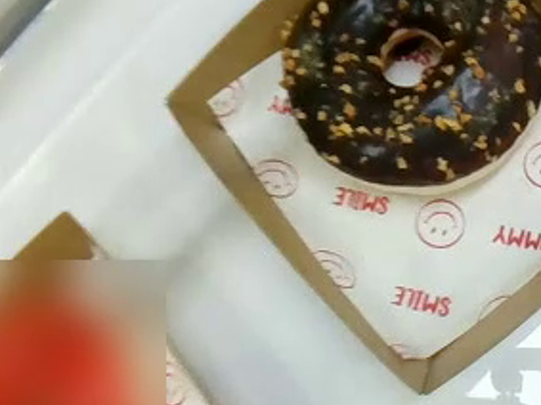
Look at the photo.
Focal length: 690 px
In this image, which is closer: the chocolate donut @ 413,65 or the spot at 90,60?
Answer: The chocolate donut @ 413,65.
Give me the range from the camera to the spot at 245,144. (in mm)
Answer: 269 mm.
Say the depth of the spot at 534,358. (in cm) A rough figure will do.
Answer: 22 cm.
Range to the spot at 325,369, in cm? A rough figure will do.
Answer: 24 cm.
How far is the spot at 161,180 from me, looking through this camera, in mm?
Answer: 277 mm.
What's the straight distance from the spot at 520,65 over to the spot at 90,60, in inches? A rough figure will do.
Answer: 7 in.
